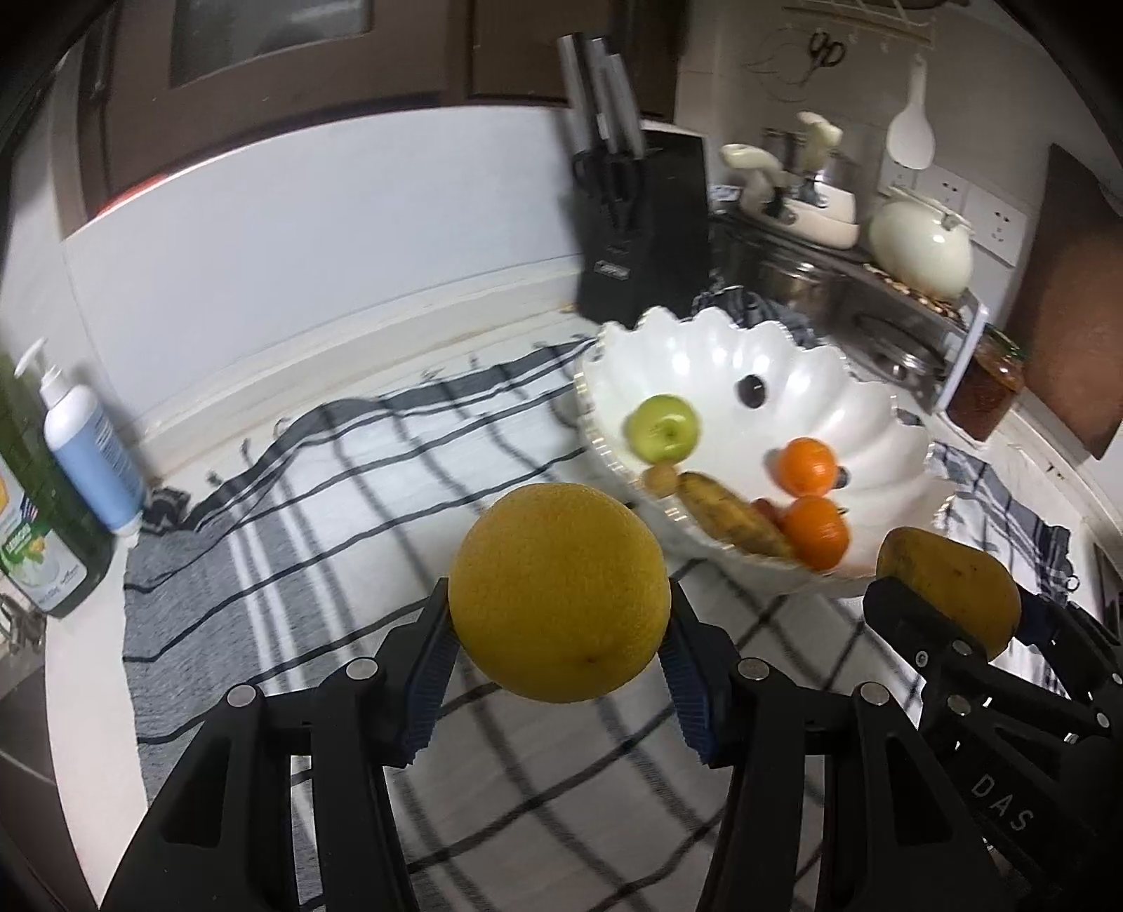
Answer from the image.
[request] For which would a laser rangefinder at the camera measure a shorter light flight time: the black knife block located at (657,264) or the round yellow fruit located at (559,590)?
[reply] The round yellow fruit.
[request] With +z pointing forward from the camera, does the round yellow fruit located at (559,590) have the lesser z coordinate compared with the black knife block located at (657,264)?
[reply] Yes.
